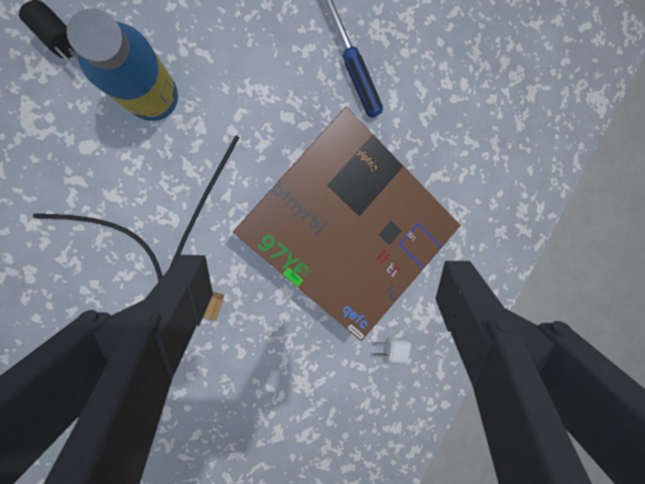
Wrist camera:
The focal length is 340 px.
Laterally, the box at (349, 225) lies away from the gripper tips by 0.8 in right.
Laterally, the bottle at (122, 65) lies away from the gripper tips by 5.3 in left.
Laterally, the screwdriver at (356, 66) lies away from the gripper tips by 1.1 in right.
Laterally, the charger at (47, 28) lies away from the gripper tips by 8.6 in left.
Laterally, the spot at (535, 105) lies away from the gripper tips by 9.3 in right.
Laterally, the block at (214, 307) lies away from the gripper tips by 4.2 in left.
